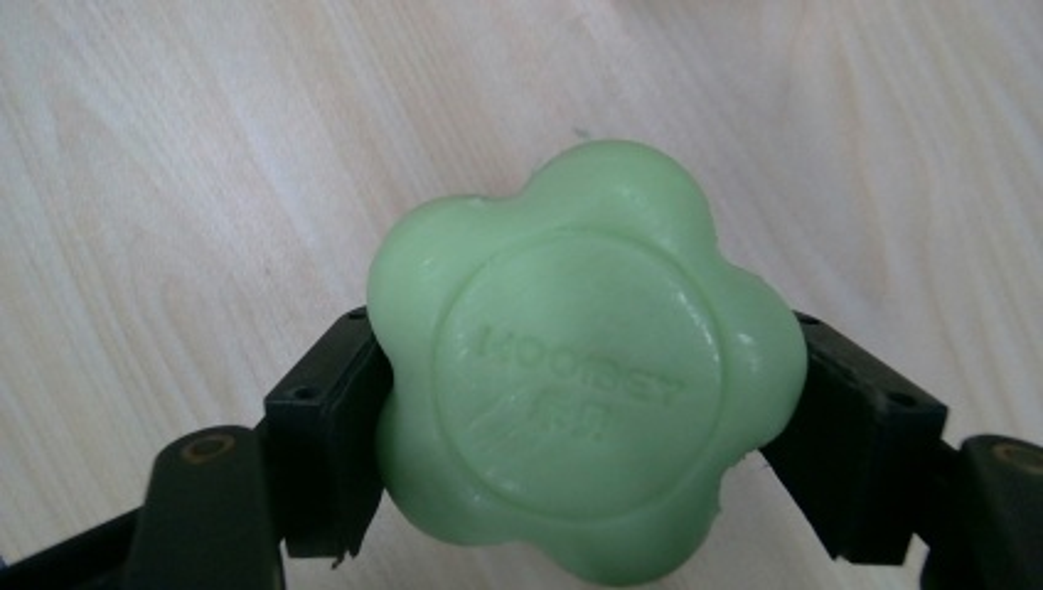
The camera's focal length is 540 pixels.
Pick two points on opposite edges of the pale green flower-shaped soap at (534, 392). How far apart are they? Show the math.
Physical size ≈ 6.1 cm
Edge pixels: (379, 451), (780, 300)
Size in pixels = √((780 - 379)² + (451 - 300)²) = 428 px
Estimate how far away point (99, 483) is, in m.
0.138
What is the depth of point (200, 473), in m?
0.060
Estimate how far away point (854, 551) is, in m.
0.069
